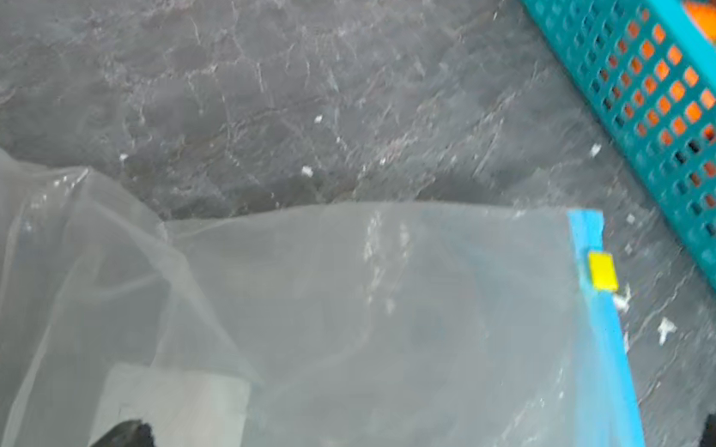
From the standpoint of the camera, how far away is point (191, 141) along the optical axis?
27.3cm

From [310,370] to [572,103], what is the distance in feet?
0.62

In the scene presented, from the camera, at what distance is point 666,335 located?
0.27 m

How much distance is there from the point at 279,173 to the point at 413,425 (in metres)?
0.12

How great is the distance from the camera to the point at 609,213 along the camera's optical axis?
285mm

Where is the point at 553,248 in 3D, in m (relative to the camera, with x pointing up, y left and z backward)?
(-0.010, -0.096, -0.276)

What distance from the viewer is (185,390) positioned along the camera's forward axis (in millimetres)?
241

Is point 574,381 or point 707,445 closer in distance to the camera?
point 707,445

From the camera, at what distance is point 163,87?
0.918 feet

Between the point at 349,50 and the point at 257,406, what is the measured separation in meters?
0.16

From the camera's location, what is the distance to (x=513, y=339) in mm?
260

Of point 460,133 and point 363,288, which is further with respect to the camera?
point 460,133

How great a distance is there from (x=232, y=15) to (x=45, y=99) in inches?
3.59

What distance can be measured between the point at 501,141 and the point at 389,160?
6.1 centimetres

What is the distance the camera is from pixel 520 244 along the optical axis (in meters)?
0.27

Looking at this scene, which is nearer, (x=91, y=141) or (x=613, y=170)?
(x=91, y=141)

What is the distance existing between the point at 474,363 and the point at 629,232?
10.5cm

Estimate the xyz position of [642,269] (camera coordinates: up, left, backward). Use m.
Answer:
(-0.021, -0.142, -0.277)

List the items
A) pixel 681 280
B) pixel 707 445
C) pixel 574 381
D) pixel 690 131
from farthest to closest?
pixel 681 280
pixel 574 381
pixel 690 131
pixel 707 445

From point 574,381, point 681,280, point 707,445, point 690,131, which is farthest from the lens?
point 681,280

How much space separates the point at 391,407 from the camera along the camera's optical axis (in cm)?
24.7

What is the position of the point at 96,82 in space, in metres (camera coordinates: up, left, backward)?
(0.063, 0.119, -0.277)

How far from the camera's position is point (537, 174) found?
288 mm
